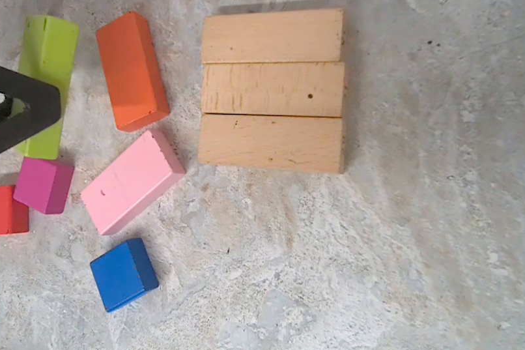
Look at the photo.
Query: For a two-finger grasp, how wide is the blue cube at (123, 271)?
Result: 1.3 inches
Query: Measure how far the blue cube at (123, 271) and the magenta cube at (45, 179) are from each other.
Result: 3.0 inches
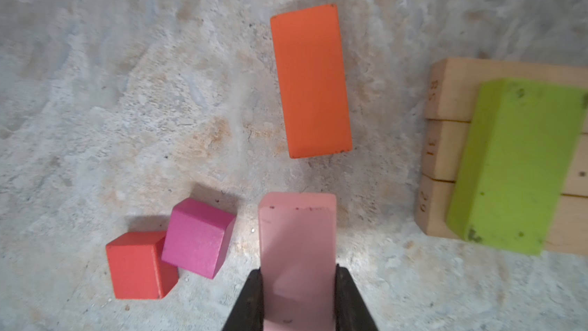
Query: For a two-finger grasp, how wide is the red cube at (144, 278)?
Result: 1.2 inches
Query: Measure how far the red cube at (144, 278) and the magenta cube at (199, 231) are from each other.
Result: 1.7 inches
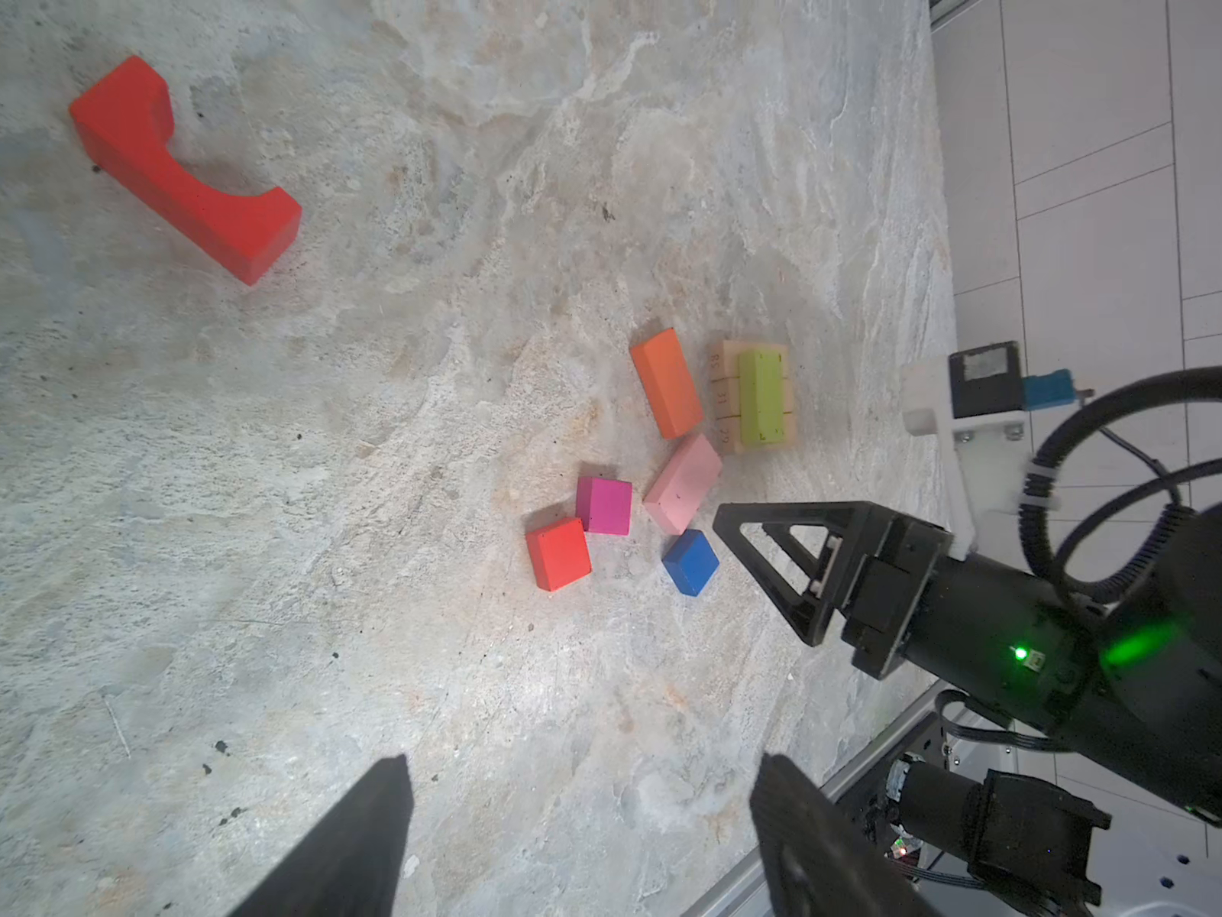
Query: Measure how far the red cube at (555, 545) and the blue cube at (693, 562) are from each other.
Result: 4.2 inches
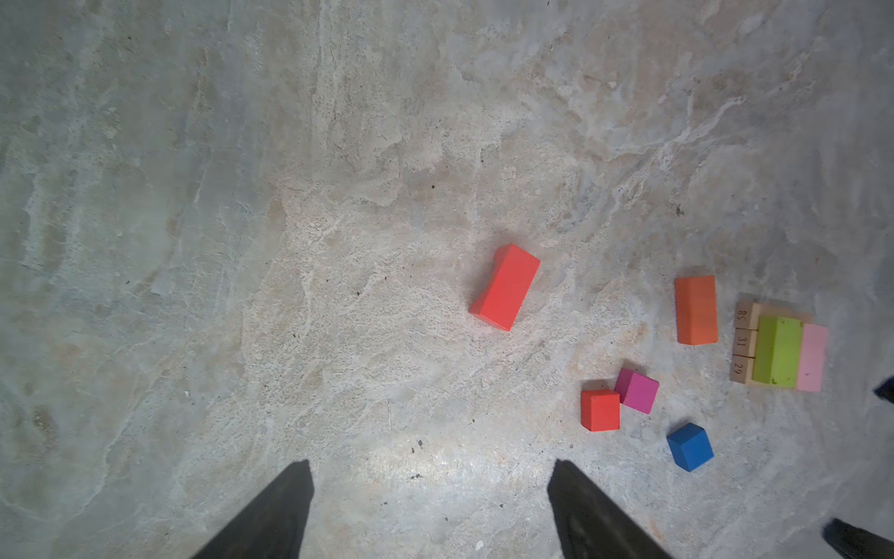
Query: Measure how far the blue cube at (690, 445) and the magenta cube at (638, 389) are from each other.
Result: 3.1 inches
